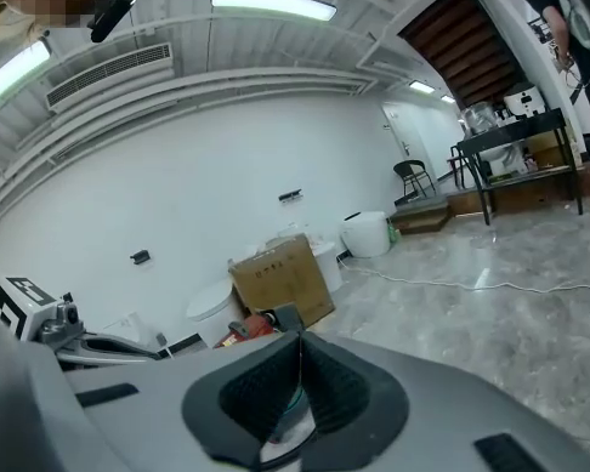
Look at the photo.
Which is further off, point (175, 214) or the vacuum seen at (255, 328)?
point (175, 214)
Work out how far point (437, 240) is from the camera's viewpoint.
about 5.3 feet
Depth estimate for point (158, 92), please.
about 4.4 feet
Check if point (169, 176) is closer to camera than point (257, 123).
yes
